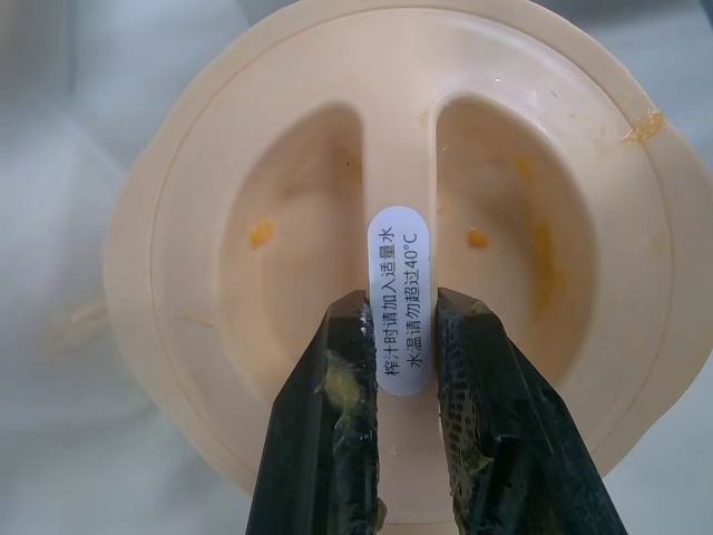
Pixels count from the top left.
How far away does the spot at pixel column 206, row 73 sit from the point where this was shot, in m? Digits only. -> 0.103
Need depth of the cream lid at column 202, row 280 from the camera. Use m. Digits only. -> 0.104
Compute the depth of the spot at pixel column 494, row 137 in camera coordinates. Use m. Digits only. -> 0.104
dist the spot at pixel column 286, row 318 to the cream lid at column 202, row 280, in m? Digits only. -> 0.025
